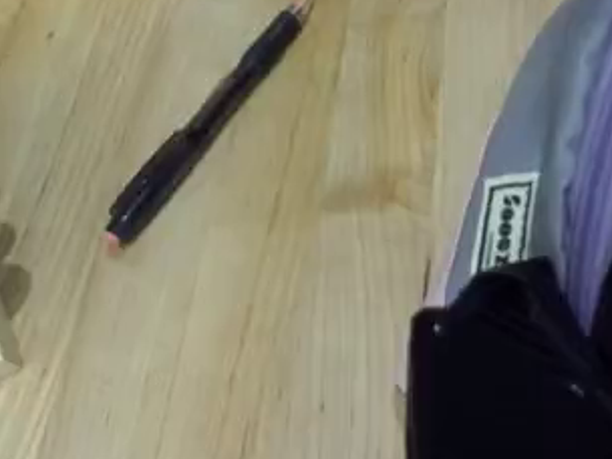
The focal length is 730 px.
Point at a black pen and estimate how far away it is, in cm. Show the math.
Location: (149, 188)
Endpoints: (107, 240), (312, 0)
Apparent span = √((312 - 107)² + (240 - 0)²) = 316 px
Actual span ≈ 14.5 cm
Distance = focal length · actual span / apparent span = 730 · 14.5 / 316 = 33.5 cm
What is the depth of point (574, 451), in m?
0.111
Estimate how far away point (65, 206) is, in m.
0.314
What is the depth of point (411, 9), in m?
0.342
